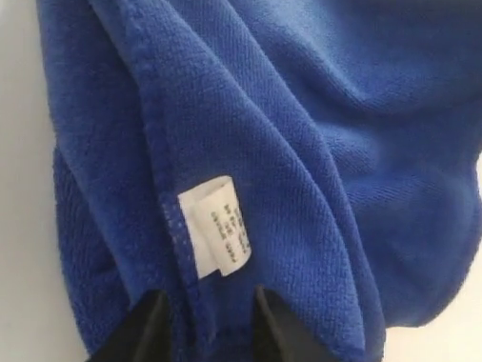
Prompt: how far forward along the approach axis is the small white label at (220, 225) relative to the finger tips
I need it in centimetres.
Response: Around 2.1 centimetres

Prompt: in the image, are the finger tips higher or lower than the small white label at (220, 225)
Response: Lower

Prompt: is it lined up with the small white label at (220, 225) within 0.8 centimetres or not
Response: Nope

